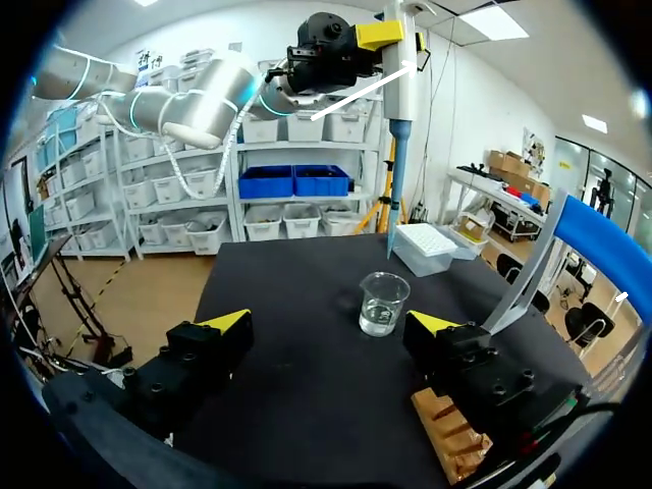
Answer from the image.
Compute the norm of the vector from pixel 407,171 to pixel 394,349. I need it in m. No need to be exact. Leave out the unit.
2.4
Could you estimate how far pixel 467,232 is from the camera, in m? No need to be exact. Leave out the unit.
1.9
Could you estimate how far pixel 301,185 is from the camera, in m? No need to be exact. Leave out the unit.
1.5
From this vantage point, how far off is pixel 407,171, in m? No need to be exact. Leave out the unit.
2.3
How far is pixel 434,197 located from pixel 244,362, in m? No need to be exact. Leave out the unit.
2.9
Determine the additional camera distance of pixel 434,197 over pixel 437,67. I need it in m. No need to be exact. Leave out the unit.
0.9
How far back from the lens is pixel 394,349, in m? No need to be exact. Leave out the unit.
0.3
